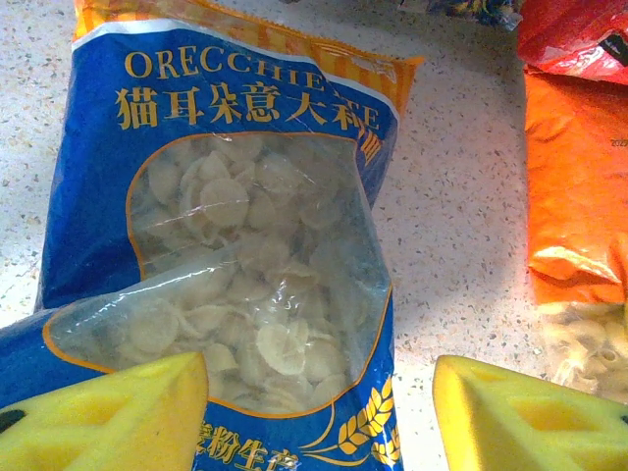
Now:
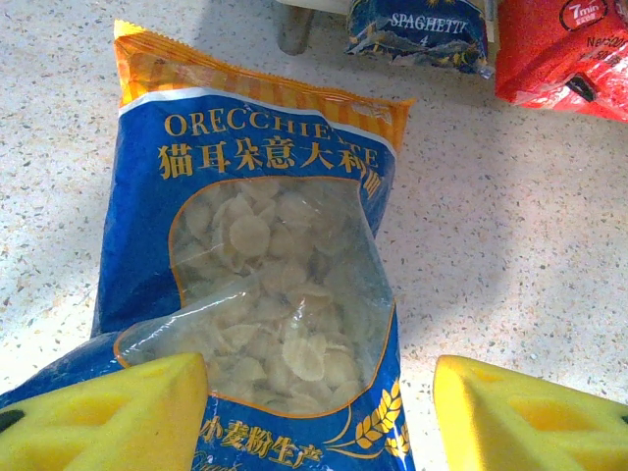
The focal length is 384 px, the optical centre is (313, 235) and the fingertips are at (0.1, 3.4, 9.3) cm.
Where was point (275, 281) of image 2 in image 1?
[253, 256]
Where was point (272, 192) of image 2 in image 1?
[253, 153]
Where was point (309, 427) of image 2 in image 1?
[284, 428]
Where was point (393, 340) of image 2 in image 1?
[388, 331]
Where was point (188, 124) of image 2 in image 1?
[154, 64]
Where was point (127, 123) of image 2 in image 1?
[79, 59]
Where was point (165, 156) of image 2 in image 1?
[124, 102]
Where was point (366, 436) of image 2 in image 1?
[350, 439]
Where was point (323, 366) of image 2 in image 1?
[304, 357]
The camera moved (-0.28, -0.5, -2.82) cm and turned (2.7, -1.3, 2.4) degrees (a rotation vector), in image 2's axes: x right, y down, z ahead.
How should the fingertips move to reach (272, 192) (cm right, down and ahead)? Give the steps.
Same point in image 1: (253, 153)
Lens distortion: small
With the camera's turn undone = (253, 153) rotated by (-2.7, 1.3, -2.4) degrees = (259, 174)
Parallax in y = 174 − 192 = -18 px
Pixels from centre = 174 − 235 = -61 px
Depth = (focal length × move down − pixels from centre × move ahead) ÷ parallax = (384 × (-0.5) − (-61) × (-2.82)) ÷ (-18) = (-192 − 172.02) ÷ (-18) = -364.02 ÷ (-18) = 20.2 cm
Right of the camera = (x − centre x) × depth ÷ focal length = (272 − 313) × 20.2 ÷ 384 = -2.2 cm
Down from the camera = (y − centre y) × depth ÷ focal length = (192 − 235) × 20.2 ÷ 384 = -2.3 cm
From the fingertips = (right, down, depth) − fingertips = (-2.2, -2.3, 20.2) − (0.1, 3.4, 9.3) = (-2.3, -5.7, 10.9) cm
Is that point where the fingertips would close? no
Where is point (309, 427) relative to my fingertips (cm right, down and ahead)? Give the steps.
Same point in image 1: (284, 428)
Lens distortion: small
With the camera's turn undone = (284, 428) rotated by (-2.7, 1.3, -2.4) degrees = (301, 452)
Parallax in y = 452 − 427 = 25 px
Pixels from centre = 452 − 235 = 217 px
Depth = (focal length × move down − pixels from centre × move ahead) ÷ parallax = (384 × (-0.5) − 217 × (-2.82)) ÷ 25 = (-192 − (-611.94)) ÷ 25 = 419.94 ÷ 25 = 16.8 cm
Right of the camera = (x − centre x) × depth ÷ focal length = (309 − 313) × 16.8 ÷ 384 = -0.2 cm
Down from the camera = (y − centre y) × depth ÷ focal length = (427 − 235) × 16.8 ÷ 384 = 8.4 cm
From the fingertips = (right, down, depth) − fingertips = (-0.2, 8.4, 16.8) − (0.1, 3.4, 9.3) = (-0.3, 5.0, 7.5) cm
Is that point where the fingertips would close? no
